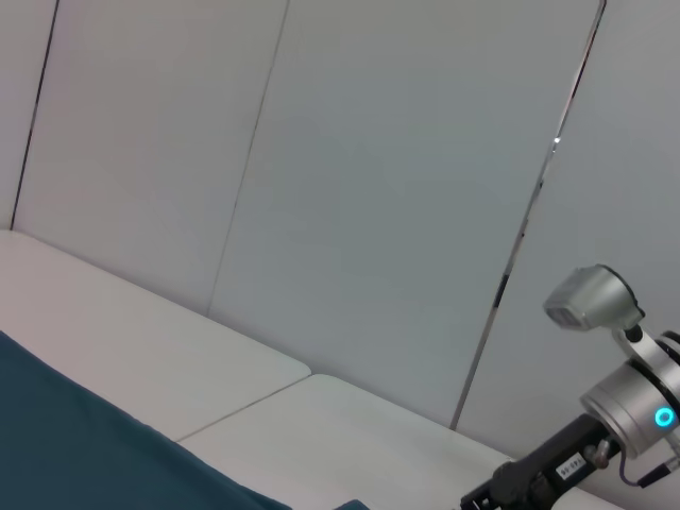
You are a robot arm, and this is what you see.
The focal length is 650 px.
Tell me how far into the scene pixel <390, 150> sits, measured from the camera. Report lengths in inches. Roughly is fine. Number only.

33

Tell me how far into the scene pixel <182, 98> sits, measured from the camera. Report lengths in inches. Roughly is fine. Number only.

37

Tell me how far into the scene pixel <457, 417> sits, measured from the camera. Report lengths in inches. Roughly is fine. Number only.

32

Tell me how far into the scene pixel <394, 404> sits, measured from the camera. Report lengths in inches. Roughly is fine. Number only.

33

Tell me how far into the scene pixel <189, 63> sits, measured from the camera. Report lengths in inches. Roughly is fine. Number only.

37

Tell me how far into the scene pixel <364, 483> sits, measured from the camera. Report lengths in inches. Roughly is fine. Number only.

24

